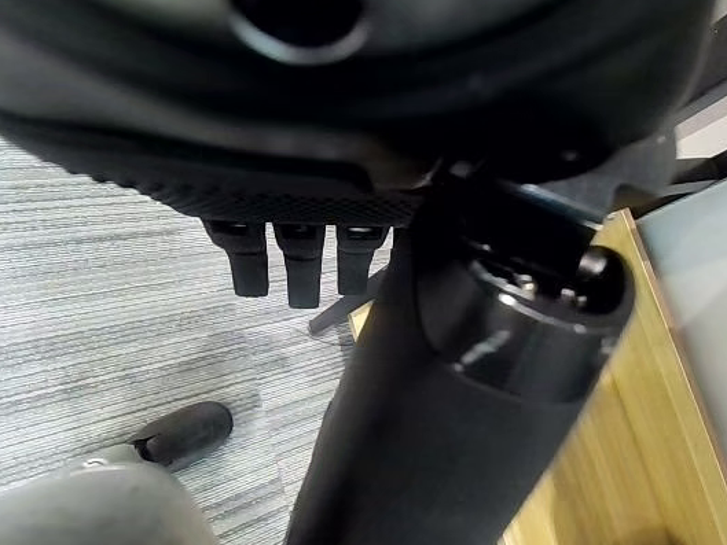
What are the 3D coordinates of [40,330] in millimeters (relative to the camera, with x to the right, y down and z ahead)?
(-391, 70, 491)

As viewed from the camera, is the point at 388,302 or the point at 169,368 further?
the point at 169,368

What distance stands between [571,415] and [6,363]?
0.62 m

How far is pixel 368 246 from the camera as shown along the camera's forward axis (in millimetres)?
120

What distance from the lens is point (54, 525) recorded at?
0.296 feet

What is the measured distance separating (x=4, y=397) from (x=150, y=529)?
20.37 inches

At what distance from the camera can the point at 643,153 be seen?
0.205 feet

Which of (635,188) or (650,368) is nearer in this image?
(635,188)

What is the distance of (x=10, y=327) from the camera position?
48.2 centimetres

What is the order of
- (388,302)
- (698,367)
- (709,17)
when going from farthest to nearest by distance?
(698,367) > (388,302) > (709,17)

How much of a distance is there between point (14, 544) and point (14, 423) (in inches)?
20.52

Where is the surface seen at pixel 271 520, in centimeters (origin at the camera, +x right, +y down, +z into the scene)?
(-12.3, 33.2, 53.4)

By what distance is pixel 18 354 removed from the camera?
479 millimetres

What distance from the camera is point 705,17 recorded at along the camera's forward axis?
0.05 meters

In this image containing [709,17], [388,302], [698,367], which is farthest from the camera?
[698,367]

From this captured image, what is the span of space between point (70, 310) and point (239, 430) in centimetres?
25.9

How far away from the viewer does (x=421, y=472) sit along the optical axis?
0.07 meters

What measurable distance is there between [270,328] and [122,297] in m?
0.19

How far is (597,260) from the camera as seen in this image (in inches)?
2.50

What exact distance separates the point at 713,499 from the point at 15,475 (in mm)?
752

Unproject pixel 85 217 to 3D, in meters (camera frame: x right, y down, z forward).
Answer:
(-0.359, -0.071, 0.536)

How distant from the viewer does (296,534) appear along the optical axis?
8.5cm

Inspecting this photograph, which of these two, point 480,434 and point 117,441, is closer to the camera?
point 480,434
